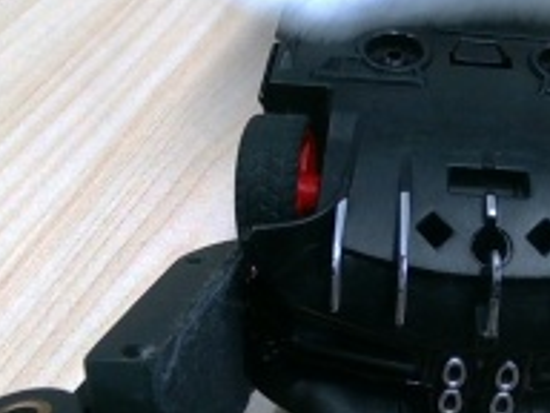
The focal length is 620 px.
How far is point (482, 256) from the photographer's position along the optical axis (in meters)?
0.069

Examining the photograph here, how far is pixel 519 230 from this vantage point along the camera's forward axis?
0.070m

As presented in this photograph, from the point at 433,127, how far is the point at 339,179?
0.014 metres

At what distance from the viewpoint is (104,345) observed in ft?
0.223

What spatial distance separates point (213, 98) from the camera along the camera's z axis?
0.158 metres

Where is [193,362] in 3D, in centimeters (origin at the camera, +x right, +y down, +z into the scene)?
(-0.9, 1.7, 7.2)

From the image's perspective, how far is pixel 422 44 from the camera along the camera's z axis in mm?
90

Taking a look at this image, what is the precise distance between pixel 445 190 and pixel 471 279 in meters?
0.012

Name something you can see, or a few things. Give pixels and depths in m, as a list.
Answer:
- black toy car (482, 199): 0.072 m

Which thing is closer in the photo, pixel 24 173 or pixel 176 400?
pixel 176 400

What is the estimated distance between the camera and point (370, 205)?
0.075 meters

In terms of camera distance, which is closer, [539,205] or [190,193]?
[539,205]

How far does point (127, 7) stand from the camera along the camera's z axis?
183 millimetres

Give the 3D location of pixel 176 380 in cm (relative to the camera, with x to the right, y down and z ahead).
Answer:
(-1.0, 1.8, 6.8)

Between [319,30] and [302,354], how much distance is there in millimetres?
48

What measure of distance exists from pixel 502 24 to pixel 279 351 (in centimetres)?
5.9

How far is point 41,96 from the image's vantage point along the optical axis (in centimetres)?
17.1

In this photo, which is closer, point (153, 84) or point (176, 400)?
point (176, 400)
